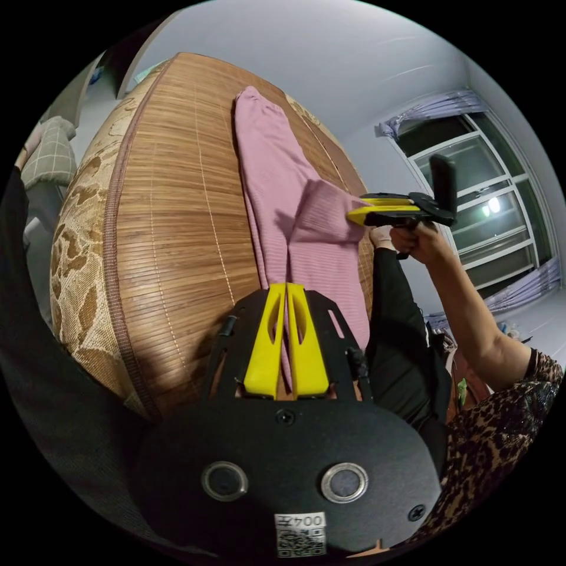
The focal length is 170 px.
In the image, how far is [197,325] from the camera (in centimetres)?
18.3

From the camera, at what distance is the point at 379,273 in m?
0.736

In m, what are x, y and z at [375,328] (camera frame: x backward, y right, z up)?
(-0.564, 0.342, -0.149)

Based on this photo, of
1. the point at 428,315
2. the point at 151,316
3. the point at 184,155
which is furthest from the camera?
the point at 428,315

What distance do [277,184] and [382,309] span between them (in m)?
0.583

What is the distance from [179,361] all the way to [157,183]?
24.5cm

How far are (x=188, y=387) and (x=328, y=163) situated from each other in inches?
43.26

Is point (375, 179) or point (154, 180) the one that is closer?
point (154, 180)

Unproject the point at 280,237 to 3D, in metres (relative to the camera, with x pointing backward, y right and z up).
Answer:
(-0.309, -0.008, 0.098)

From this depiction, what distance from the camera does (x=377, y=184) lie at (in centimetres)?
221.1

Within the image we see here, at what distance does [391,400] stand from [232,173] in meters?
0.693

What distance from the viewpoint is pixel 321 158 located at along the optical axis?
2.388 feet

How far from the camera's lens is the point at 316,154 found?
69.7 cm

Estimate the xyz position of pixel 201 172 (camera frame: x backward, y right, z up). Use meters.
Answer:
(-0.230, -0.147, 0.204)

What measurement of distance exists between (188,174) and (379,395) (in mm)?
686

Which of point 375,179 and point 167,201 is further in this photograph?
point 375,179

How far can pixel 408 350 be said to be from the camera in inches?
17.47

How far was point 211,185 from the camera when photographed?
241 millimetres

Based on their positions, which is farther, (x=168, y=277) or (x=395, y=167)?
(x=395, y=167)

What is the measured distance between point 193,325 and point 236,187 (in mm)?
261

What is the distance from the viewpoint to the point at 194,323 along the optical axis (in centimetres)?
18.2

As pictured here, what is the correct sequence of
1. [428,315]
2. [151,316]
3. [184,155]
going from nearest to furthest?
[151,316] → [184,155] → [428,315]

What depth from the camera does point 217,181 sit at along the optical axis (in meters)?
0.252
